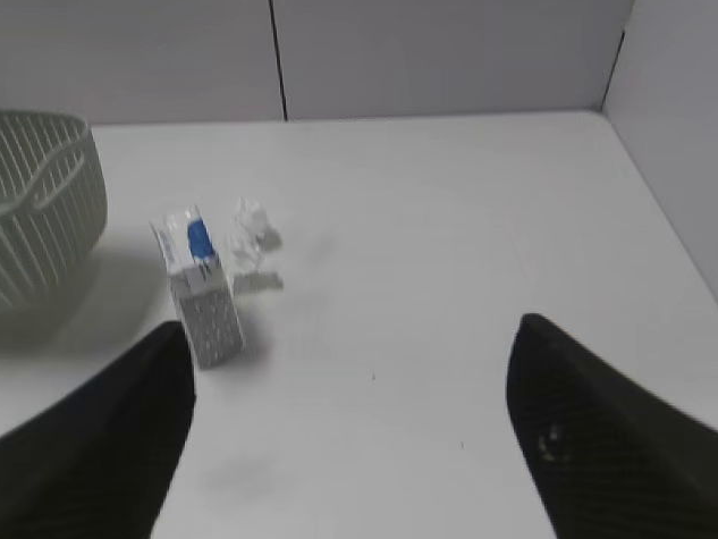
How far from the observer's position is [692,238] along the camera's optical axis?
1.611ft

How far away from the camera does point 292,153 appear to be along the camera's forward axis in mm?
632

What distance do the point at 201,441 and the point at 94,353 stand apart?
130 millimetres

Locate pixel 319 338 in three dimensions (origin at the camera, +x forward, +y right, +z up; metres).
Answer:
(0.449, -0.032, -0.055)

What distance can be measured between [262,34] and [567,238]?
393 mm

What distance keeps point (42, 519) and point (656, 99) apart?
61.5cm

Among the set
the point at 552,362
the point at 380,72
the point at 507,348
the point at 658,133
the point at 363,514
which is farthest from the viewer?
the point at 380,72

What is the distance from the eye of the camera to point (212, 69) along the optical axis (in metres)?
0.644

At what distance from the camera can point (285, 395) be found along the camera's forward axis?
415mm

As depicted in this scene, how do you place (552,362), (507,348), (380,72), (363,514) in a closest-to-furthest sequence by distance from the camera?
(552,362), (363,514), (507,348), (380,72)

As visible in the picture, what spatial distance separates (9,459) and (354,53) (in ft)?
2.031

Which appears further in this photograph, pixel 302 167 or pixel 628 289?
pixel 302 167

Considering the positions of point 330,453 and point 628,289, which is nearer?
point 330,453

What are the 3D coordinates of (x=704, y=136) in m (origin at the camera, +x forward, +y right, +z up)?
(0.473, 0.294, 0.113)

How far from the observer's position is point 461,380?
41.5 centimetres

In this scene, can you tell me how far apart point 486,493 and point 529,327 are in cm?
28.3

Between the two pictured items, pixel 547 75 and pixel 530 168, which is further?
pixel 547 75

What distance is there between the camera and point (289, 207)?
56.7cm

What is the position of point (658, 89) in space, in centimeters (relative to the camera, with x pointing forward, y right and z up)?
(54.1, 29.2, 17.6)

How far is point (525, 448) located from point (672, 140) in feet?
1.661

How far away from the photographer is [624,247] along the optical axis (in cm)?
50.1

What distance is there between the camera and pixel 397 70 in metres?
0.642

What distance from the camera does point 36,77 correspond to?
0.656 metres
